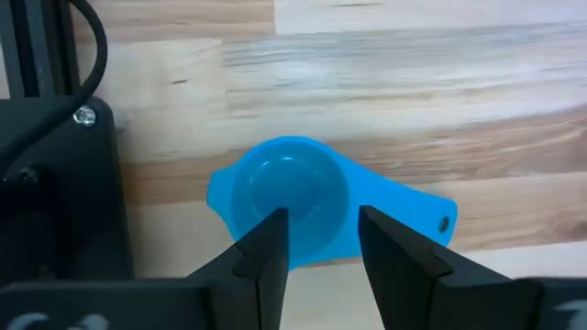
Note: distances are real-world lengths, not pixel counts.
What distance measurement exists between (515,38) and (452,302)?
16.6 centimetres

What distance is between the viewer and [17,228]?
0.12 meters

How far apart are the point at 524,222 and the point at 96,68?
0.818 feet

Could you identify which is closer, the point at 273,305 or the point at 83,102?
the point at 273,305

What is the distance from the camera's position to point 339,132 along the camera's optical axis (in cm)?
16.7

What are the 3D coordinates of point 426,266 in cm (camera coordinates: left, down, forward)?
(-2.8, 2.1, 6.3)

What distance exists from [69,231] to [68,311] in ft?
0.42

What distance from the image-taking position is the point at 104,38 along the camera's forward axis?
0.524 feet

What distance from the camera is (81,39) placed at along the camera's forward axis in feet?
0.52

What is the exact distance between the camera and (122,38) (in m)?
0.17

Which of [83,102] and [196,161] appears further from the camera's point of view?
[196,161]

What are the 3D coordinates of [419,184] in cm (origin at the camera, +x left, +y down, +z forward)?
(-7.0, 0.9, 16.8)

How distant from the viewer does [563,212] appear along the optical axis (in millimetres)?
165

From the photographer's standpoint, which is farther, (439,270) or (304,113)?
(304,113)

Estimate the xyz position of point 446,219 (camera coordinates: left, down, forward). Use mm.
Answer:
(-77, 26, 151)

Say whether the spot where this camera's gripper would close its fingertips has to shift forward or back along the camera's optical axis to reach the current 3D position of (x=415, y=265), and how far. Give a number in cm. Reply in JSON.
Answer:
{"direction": "back", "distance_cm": 4.4}

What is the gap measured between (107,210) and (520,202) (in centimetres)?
21.6

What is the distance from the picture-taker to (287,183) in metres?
0.14

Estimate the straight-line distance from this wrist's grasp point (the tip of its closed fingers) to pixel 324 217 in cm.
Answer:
3.1

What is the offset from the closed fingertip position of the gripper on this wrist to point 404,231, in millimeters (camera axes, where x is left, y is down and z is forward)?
(-20, -1, -27)

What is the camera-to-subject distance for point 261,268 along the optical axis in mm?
63

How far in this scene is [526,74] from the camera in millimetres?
159

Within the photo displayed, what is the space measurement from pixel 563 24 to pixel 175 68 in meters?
0.21

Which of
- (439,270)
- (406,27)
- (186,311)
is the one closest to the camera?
(186,311)

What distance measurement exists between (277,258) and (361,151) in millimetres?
106

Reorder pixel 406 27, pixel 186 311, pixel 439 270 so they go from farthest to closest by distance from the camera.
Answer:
1. pixel 406 27
2. pixel 439 270
3. pixel 186 311

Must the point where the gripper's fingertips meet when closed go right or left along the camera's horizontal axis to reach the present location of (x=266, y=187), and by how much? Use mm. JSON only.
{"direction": "left", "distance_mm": 24}
